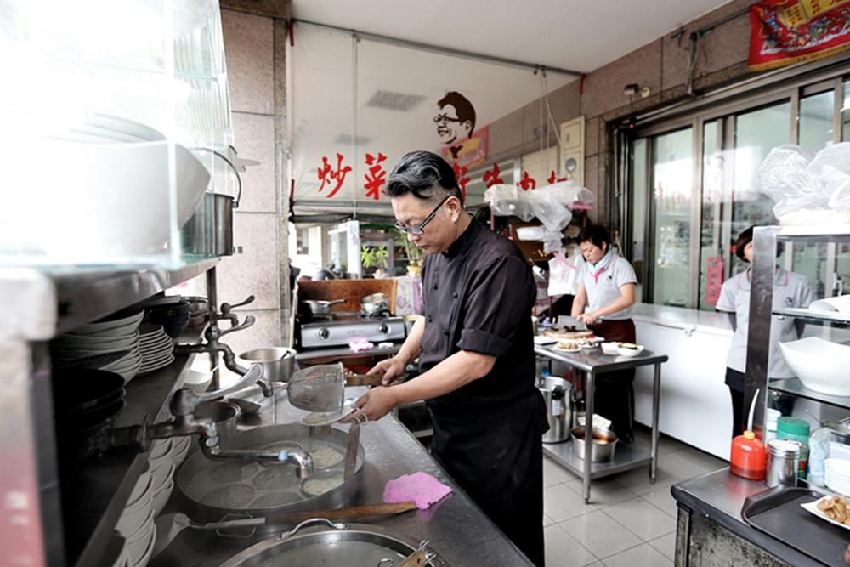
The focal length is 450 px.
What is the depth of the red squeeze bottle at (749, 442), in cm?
179.4
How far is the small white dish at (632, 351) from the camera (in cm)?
325.8
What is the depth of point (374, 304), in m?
3.990
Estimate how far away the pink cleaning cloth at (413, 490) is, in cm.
128.2
